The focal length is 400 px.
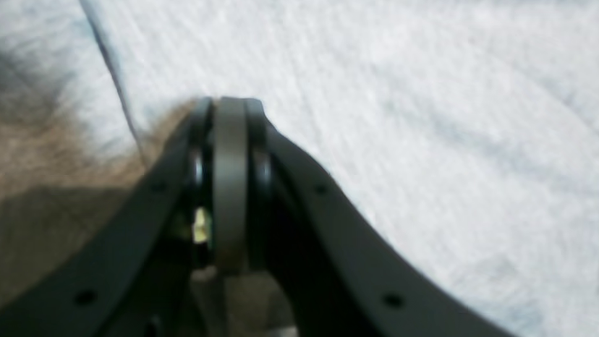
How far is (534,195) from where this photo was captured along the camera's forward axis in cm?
15.5

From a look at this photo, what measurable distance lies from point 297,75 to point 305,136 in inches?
0.73

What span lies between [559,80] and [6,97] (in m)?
0.179

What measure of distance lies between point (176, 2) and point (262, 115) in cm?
4.3

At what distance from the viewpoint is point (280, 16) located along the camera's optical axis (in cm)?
12.3

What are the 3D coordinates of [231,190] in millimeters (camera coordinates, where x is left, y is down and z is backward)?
(16, 5, -91)

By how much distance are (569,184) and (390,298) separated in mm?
125

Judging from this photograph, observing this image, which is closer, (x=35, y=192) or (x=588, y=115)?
(x=35, y=192)

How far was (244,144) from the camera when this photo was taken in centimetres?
9.4

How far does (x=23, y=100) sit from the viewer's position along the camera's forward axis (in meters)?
0.095

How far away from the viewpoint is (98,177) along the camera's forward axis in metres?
0.102

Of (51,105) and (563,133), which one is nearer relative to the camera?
(51,105)

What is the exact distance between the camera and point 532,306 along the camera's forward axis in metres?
0.150

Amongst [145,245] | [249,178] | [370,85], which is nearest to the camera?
[145,245]

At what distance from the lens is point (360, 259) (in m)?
0.068

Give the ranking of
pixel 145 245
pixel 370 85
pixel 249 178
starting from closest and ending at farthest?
pixel 145 245 → pixel 249 178 → pixel 370 85

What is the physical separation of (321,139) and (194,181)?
0.153 ft

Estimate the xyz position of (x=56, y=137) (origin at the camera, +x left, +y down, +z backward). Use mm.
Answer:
(66, -8, -99)

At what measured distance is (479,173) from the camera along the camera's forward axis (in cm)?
14.7

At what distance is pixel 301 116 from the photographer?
0.119 m

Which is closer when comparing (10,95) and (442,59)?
(10,95)

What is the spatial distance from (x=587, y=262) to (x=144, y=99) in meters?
0.167

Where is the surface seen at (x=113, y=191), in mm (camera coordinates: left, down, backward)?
(51, 6, -104)
